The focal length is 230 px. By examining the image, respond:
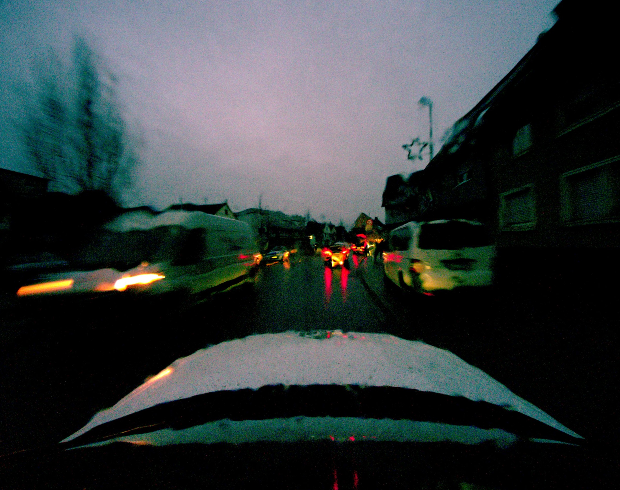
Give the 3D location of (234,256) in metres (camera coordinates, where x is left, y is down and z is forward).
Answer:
(2.39, 0.39, 6.97)

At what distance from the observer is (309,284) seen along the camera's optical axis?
8.92 meters

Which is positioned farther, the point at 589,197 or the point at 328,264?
the point at 328,264

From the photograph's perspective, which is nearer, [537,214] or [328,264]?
[537,214]

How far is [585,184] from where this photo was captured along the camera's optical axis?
7.24 meters

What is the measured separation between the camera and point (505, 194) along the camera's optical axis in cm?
1041

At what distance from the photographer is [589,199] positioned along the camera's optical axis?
7.11 metres

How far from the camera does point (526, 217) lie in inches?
375

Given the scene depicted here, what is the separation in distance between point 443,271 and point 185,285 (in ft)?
17.2

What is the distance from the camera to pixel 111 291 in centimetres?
390

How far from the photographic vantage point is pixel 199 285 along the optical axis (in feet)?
16.5

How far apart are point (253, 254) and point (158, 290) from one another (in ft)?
14.8

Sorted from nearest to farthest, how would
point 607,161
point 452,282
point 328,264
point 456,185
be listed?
point 452,282
point 607,161
point 456,185
point 328,264

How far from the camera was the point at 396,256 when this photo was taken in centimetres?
647

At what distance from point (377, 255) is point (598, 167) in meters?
13.7

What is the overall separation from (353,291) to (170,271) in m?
5.19

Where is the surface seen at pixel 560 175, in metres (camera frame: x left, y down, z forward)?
(-8.27, -2.25, 7.80)

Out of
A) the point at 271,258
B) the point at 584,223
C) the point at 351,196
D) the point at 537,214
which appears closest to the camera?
the point at 584,223

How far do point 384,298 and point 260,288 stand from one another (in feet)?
13.8

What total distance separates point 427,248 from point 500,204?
28.4 feet

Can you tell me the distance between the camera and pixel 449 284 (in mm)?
4831

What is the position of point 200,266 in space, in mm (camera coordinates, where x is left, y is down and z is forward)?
(2512, 486, 5095)

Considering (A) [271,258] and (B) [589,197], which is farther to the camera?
(A) [271,258]
